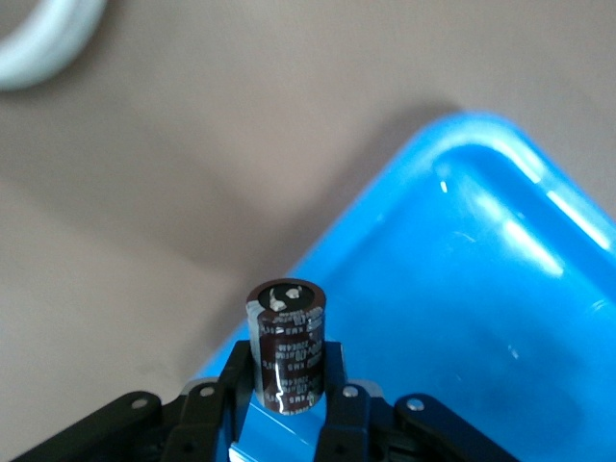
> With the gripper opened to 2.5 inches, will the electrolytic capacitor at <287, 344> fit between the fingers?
Yep
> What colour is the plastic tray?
Bright blue
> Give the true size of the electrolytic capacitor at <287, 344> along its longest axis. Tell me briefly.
2.1 inches, roughly.
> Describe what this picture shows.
A black gripper holds a dark cylindrical capacitor with printed text beside the edge of a shiny blue plastic tray on a beige surface.
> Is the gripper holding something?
Yes, there is an object held between its fingers.
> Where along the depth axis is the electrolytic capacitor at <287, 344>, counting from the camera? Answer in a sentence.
The camera is 5.3 inches from the electrolytic capacitor at <287, 344>.
